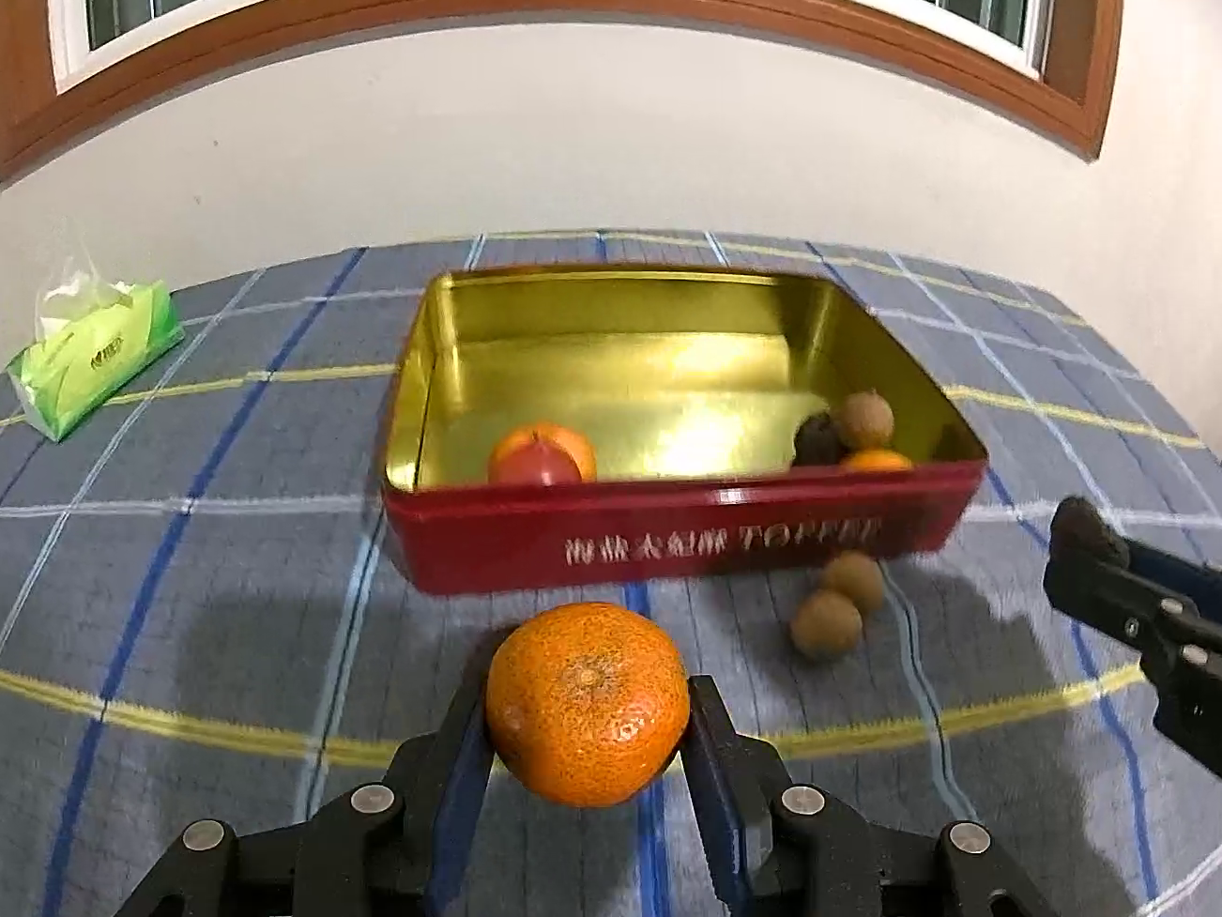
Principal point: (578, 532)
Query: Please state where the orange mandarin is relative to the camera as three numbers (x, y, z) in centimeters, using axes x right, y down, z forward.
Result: (0.1, 3.1, 9.7)
